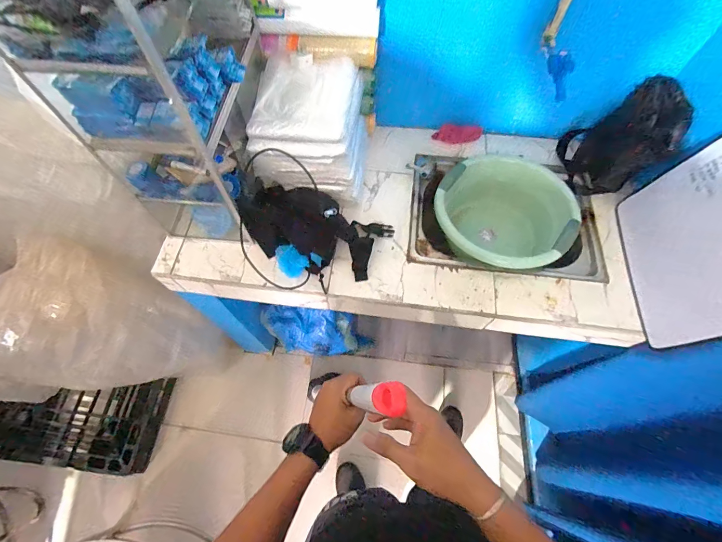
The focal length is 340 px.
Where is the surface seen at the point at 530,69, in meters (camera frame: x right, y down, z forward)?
(0.454, -0.544, 0.927)

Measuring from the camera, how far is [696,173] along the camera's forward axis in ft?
2.440

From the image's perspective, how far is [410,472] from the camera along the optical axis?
0.383 meters

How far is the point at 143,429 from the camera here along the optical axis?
1329mm

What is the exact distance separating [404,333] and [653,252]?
95.8 centimetres

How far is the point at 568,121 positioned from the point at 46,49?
1177mm

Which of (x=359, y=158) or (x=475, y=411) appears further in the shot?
(x=475, y=411)

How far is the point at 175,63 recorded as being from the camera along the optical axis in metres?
0.512

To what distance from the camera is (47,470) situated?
127.0 cm

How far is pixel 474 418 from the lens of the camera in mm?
1465

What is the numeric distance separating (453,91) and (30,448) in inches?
78.92

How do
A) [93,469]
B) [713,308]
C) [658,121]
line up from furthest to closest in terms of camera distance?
[93,469] → [658,121] → [713,308]

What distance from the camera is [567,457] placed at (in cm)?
120.0

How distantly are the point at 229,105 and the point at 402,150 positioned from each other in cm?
51.7

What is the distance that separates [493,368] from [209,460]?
4.292 feet

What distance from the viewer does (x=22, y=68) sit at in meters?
0.469

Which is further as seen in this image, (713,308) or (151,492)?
(151,492)

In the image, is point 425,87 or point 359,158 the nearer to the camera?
point 359,158

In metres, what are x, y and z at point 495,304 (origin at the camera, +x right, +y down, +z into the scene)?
(0.315, 0.078, 0.815)

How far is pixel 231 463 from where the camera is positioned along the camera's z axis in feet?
4.838

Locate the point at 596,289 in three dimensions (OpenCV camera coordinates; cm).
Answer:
(55.1, 4.4, 82.0)

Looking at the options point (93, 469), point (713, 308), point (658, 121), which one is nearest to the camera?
point (713, 308)

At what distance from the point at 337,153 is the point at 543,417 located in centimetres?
124.1
